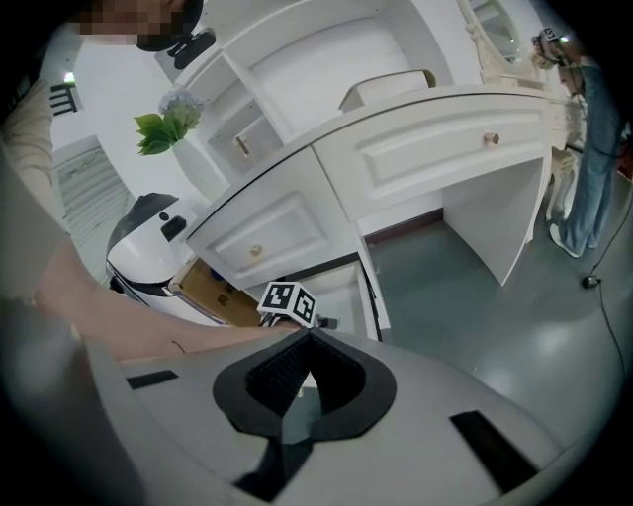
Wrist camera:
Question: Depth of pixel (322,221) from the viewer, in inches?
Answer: Looks like 10.6 inches.

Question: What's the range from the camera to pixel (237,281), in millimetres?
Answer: It's roughly 405 millimetres from the lens.

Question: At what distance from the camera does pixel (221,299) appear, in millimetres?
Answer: I'd estimate 478 millimetres.

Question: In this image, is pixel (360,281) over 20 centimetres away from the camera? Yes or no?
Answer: yes

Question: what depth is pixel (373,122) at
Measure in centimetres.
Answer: 16.0 centimetres, roughly.

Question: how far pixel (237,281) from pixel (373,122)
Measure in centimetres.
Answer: Around 47.3 centimetres, point to point.

